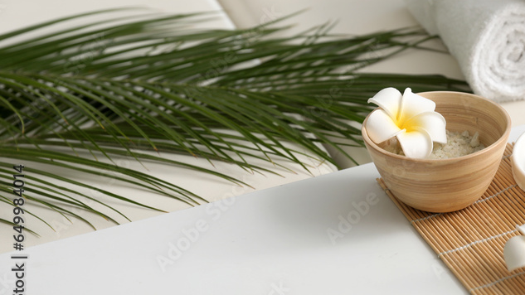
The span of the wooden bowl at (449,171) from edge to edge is 0.113 m.
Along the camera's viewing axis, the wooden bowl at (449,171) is 1.068 m out.
